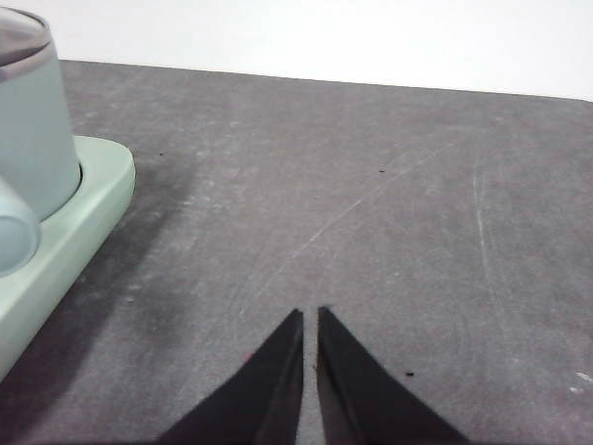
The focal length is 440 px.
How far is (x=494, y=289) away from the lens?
30.9cm

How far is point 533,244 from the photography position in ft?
1.168

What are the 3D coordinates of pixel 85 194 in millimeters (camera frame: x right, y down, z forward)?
(-133, -18, 284)

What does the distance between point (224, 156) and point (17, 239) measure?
1.007 feet

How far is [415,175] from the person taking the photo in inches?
17.50

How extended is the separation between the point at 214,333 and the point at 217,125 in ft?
1.025

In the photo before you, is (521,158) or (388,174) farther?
(521,158)

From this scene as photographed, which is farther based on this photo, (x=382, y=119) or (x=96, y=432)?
(x=382, y=119)

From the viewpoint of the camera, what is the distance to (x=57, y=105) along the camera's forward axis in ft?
0.842

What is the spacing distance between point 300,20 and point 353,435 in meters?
0.657

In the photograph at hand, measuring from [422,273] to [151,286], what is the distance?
19.0cm

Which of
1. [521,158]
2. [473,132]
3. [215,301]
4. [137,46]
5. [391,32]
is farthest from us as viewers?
[137,46]

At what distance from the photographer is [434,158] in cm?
47.6

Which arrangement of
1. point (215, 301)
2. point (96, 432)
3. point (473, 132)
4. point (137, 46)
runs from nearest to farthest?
1. point (96, 432)
2. point (215, 301)
3. point (473, 132)
4. point (137, 46)

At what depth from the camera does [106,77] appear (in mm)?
637

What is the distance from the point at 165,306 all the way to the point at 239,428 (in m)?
0.228

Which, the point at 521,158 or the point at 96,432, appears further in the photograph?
the point at 521,158

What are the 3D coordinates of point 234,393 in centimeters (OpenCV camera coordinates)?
(-1.1, 3.1, 8.0)

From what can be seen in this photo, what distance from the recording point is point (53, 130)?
0.255 meters

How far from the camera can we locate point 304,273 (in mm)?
316

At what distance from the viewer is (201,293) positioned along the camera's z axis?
0.295 m

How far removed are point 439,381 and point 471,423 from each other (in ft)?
0.087

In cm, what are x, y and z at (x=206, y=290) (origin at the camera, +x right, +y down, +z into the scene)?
(-6.0, 4.6, 29.7)
